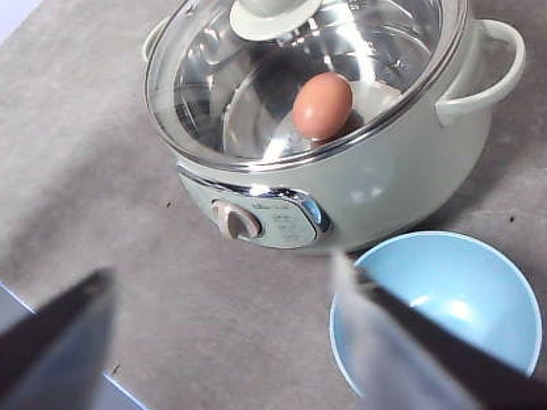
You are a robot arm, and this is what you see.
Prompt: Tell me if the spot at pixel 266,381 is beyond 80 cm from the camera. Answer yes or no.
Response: No

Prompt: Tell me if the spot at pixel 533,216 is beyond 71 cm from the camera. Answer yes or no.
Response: No

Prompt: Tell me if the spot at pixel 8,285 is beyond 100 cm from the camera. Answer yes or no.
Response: No

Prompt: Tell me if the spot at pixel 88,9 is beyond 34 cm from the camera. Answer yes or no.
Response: Yes

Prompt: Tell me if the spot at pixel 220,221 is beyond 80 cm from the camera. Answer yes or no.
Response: No

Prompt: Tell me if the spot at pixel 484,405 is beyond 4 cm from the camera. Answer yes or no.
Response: Yes

